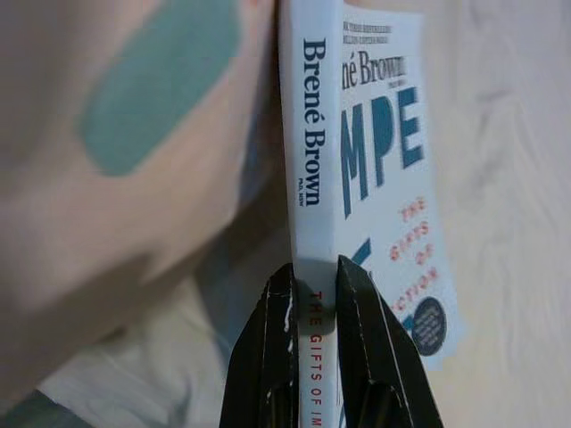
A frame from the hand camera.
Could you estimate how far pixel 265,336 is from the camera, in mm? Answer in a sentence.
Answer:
The depth is 80 mm.
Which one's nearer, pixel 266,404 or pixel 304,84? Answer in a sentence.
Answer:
It's pixel 266,404.
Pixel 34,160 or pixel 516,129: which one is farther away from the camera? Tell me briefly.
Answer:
Probably pixel 516,129.
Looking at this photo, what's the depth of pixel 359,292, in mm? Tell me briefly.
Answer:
90 mm, roughly.
